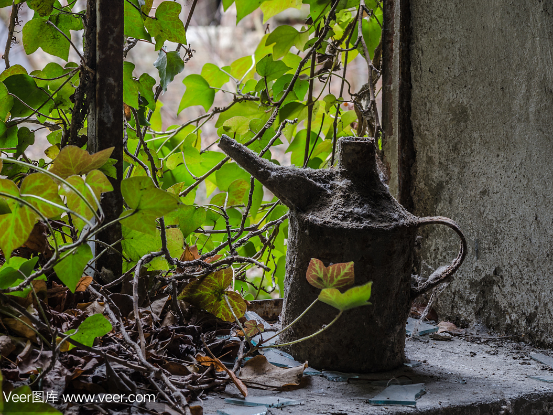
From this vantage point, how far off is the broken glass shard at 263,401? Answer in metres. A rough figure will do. Around 0.59 metres
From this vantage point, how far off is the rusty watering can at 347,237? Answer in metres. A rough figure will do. Around 0.65 metres
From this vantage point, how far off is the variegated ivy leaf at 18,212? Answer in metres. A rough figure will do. Around 0.52 metres
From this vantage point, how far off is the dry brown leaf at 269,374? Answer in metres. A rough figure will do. Around 0.64 metres
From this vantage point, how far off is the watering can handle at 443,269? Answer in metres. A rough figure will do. Around 0.69 metres
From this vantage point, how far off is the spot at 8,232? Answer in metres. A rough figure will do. Around 0.53 metres
